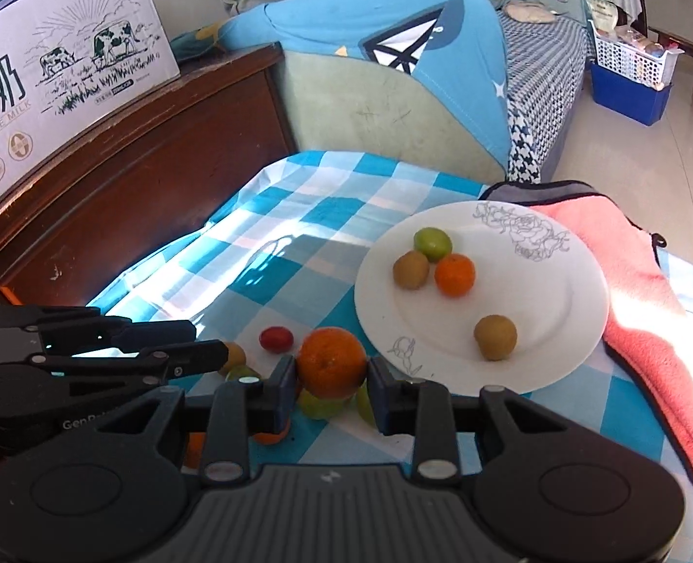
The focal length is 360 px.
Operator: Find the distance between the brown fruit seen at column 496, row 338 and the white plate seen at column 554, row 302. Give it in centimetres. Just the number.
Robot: 7.3
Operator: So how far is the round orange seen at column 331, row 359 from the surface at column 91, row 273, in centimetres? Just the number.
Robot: 34.5
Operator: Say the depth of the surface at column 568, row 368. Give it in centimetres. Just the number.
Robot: 19.6
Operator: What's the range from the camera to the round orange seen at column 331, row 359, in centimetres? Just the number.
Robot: 13.5
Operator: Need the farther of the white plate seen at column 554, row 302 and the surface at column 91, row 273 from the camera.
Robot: surface at column 91, row 273
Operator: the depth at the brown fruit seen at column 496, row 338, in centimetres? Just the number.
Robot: 21.6
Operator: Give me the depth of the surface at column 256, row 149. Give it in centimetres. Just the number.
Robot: 47.9
